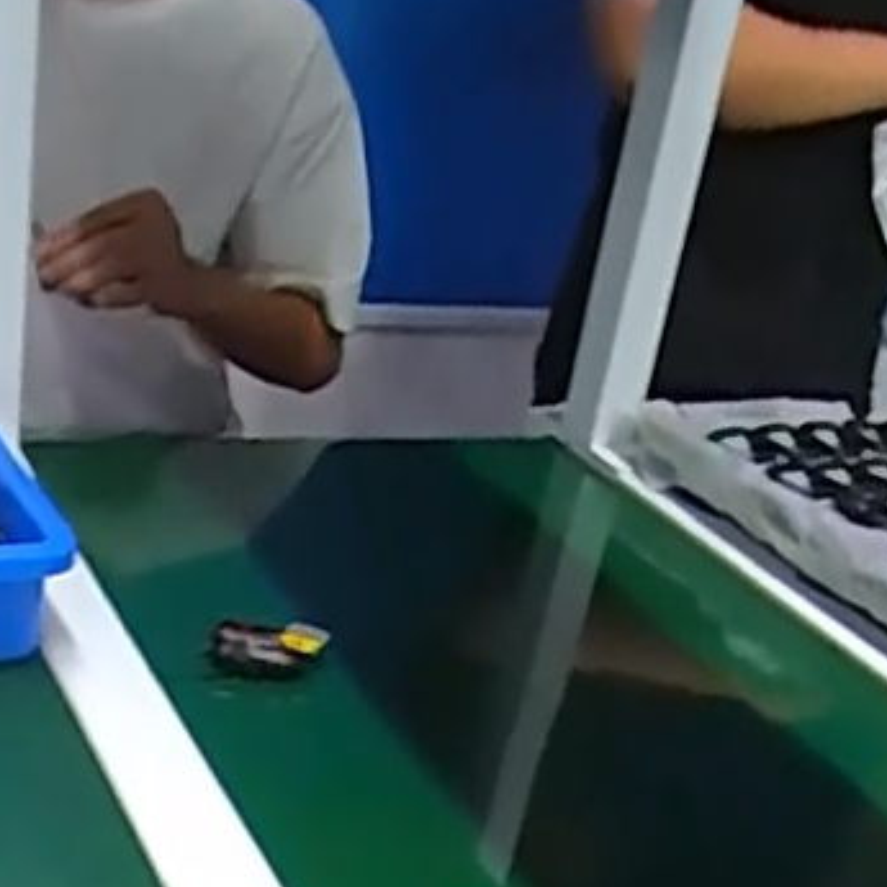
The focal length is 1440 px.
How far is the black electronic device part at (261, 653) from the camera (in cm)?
68.9
